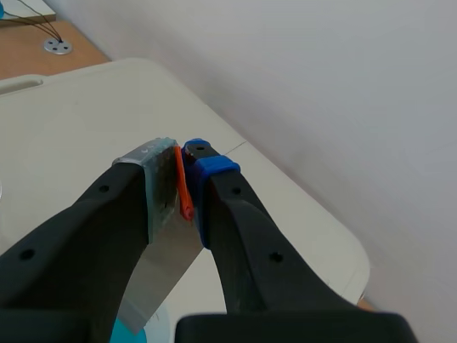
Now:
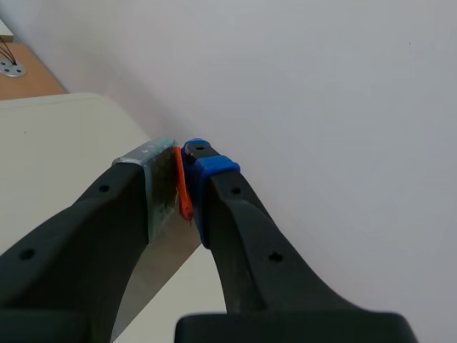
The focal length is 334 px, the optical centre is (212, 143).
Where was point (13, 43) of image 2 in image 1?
[56, 22]
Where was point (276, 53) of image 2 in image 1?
out of view
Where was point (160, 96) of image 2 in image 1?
[203, 53]
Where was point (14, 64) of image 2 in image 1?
[61, 41]
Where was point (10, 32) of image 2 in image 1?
[52, 11]
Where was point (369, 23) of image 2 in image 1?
out of view
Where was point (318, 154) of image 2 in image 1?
[380, 93]
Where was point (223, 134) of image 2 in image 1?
[273, 84]
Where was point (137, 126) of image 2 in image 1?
[182, 86]
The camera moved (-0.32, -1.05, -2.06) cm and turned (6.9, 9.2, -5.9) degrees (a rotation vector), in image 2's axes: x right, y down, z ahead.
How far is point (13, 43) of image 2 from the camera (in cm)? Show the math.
Same point in image 1: (56, 22)
Lens distortion: small
With the camera's turn undone = (56, 22) rotated by (-6.9, -9.2, 5.9) degrees = (5, 38)
Parallax in x = 5 - 13 = -8 px, too small to triangulate
Depth ≈ 98.0 cm
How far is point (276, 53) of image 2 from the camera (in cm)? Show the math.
Same point in image 1: out of view, so can't triangulate
Depth ≈ 61.5 cm
